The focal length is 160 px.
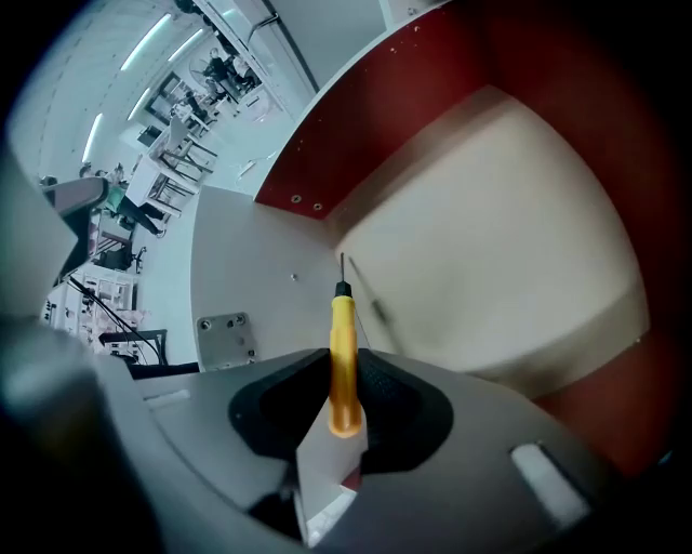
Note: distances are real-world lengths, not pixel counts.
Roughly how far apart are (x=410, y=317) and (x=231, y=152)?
2.427 metres

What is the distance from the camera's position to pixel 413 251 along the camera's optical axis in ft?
0.478

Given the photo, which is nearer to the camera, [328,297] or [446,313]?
[446,313]

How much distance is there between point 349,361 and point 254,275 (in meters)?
0.098

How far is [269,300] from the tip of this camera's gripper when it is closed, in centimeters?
6.3

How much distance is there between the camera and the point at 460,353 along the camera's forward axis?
0.383 feet

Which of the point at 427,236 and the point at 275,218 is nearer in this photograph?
the point at 427,236

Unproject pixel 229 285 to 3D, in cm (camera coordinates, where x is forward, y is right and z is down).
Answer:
(10.5, -8.4, 1.0)

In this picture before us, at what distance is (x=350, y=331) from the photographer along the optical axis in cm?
11.2

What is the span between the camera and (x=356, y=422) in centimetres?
8.3

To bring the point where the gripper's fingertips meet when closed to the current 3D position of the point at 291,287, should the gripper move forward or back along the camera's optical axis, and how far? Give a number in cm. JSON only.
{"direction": "forward", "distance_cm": 3.5}

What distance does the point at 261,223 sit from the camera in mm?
150

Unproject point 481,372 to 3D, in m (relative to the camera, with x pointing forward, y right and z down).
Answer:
(0.103, 0.119, 0.088)

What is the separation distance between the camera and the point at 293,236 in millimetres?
173

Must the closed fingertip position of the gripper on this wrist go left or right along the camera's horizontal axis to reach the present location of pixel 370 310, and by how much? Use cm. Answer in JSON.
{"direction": "right", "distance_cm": 3.5}

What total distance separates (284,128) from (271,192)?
161.4cm

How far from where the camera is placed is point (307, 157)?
132 millimetres

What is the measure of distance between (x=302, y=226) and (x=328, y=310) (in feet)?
0.340

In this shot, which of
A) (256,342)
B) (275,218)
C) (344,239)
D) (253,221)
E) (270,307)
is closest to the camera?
(256,342)

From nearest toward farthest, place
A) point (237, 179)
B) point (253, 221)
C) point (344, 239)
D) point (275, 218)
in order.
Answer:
point (253, 221) → point (275, 218) → point (344, 239) → point (237, 179)

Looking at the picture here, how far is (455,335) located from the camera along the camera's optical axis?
0.120 metres

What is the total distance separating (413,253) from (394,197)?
62 mm

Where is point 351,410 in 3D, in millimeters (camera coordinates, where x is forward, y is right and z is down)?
(86, 5, 90)

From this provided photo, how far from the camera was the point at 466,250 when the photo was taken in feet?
0.384

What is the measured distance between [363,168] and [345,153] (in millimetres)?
31

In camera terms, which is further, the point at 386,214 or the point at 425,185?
the point at 386,214

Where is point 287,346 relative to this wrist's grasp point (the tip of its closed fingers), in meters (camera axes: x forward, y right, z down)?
(0.006, -0.036, 0.004)
